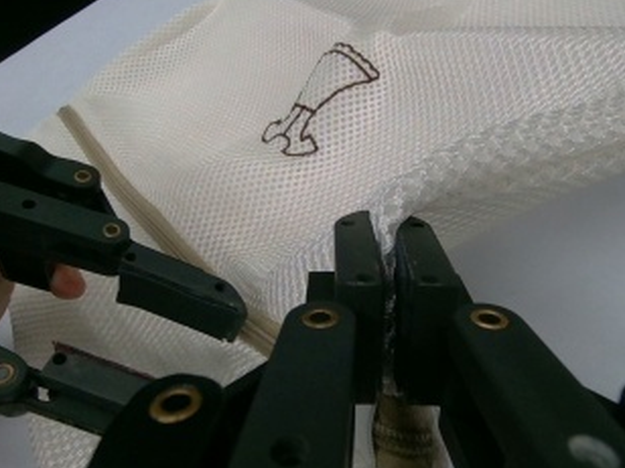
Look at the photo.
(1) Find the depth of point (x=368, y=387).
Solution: 82 mm
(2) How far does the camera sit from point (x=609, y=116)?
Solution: 119 mm
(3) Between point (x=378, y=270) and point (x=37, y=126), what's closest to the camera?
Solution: Point (x=378, y=270)
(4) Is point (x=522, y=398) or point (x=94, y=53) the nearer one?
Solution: Point (x=522, y=398)
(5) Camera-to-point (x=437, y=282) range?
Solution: 75 mm
